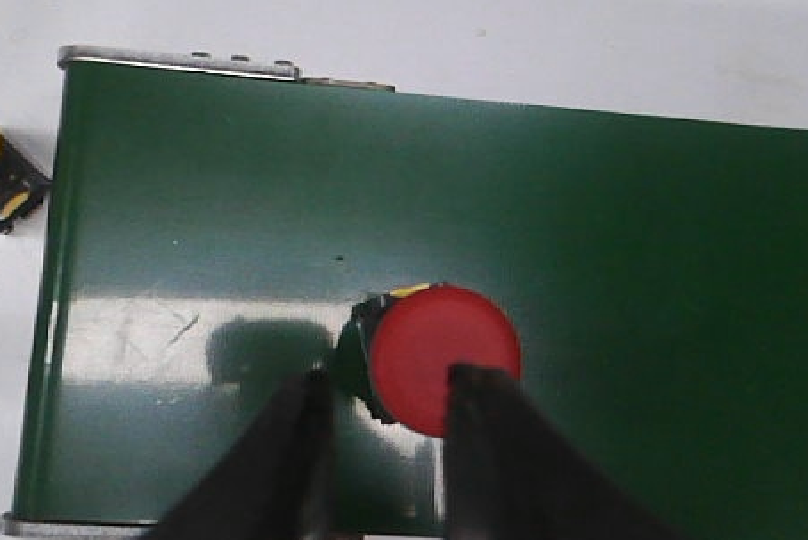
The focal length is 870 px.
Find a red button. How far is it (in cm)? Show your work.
Position in the image: (444, 325)
Edge pixels: (379, 399), (497, 308)
Span in pixels = √((497 - 379)² + (399 - 308)²) = 149 px
Physical span ≈ 2.9 cm
Distance = focal length × physical span / span in pixels = 870 × 2.9 / 149 = 16.9 cm
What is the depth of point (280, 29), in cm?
37.0
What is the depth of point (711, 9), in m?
0.392
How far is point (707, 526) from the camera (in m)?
0.294
